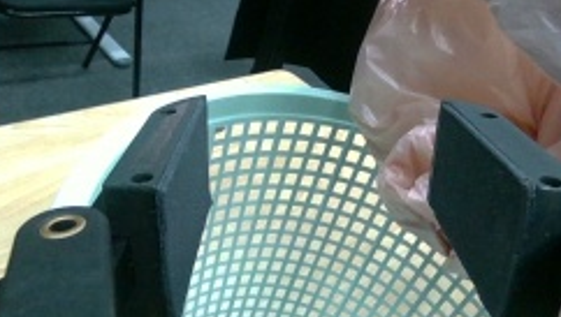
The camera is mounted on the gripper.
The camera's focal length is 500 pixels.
What depth would a depth sensor at the camera report for pixel <147, 149>?
8.6 centimetres.
Say the depth of pixel <82, 93>.
171.7 centimetres.
Pixel <216, 17> vs pixel <144, 232>: is the first one nearer the camera? Reply YES or NO.
NO.
Pixel <281, 183> is how far from pixel <216, 17>?
240.7 centimetres.
Estimate the camera's range to pixel <281, 183>.
30.2 centimetres.
From the camera, how far is pixel <334, 10>?
173.3 centimetres.
